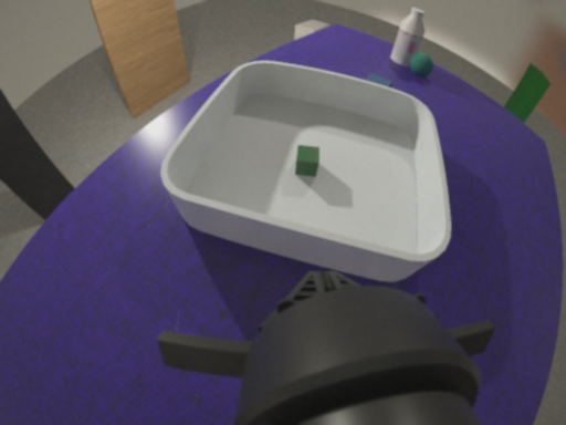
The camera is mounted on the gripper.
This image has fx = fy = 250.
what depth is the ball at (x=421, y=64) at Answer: 43.7 cm
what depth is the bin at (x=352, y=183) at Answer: 29.7 cm
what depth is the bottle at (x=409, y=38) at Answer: 43.2 cm
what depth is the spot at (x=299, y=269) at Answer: 24.5 cm
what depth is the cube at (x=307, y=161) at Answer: 27.8 cm
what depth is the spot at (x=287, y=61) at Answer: 45.6 cm
